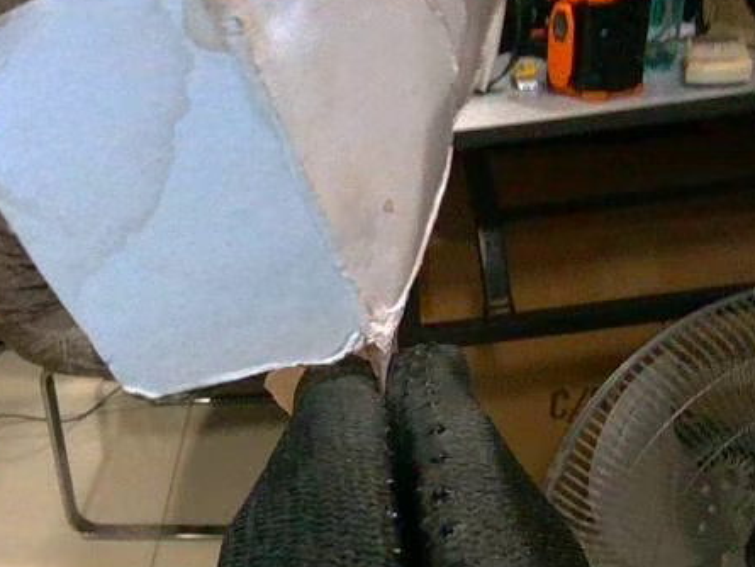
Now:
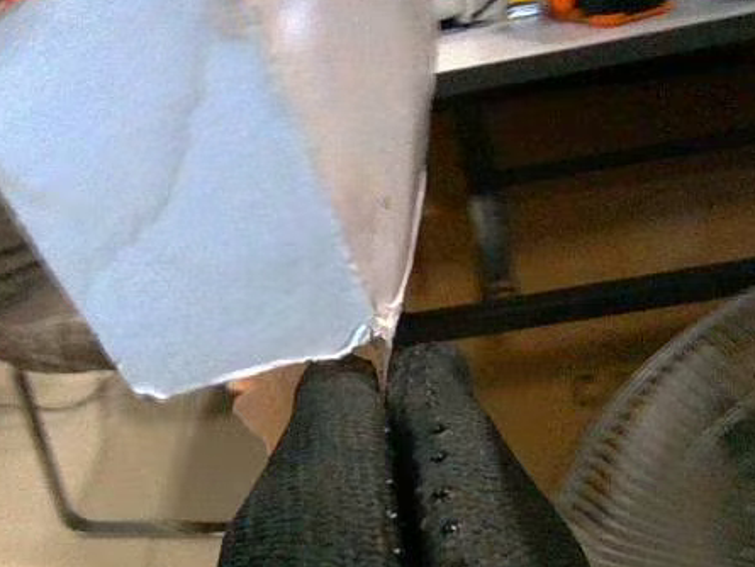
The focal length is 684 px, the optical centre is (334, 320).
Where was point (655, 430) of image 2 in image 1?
[621, 425]
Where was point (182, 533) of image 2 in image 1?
[182, 536]
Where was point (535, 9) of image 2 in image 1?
[535, 83]
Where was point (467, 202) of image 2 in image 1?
[472, 235]
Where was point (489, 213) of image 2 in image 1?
[491, 243]
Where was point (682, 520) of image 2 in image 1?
[647, 498]
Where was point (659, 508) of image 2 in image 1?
[628, 487]
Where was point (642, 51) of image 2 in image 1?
[620, 120]
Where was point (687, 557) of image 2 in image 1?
[651, 531]
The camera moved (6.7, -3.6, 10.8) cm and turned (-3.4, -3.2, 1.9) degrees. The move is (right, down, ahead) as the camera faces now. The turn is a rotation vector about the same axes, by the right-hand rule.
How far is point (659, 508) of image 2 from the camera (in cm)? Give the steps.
In image 1: (628, 487)
Lens distortion: small
Without the rotation = (628, 487) rotated by (3.4, 3.2, -1.9) degrees = (675, 438)
Disparity in y = 438 - 508 = -70 px
Pixels from centre = 438 - 320 = 118 px
Depth = (focal length × move down - pixels from centre × move ahead) / disparity = (684 × (-3.6) - 118 × 10.8) / (-70) = (-2462.4 - 1274.4) / (-70) = -3736.8 / (-70) = 53.4 cm
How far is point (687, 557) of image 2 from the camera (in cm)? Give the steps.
In image 1: (651, 531)
Lens distortion: small
Without the rotation = (651, 531) rotated by (3.4, 3.2, -1.9) degrees = (699, 481)
Disparity in y = 481 - 557 = -76 px
Pixels from centre = 481 - 320 = 161 px
Depth = (focal length × move down - pixels from centre × move ahead) / disparity = (684 × (-3.6) - 161 × 10.8) / (-76) = (-2462.4 - 1738.8) / (-76) = -4201.2 / (-76) = 55.3 cm
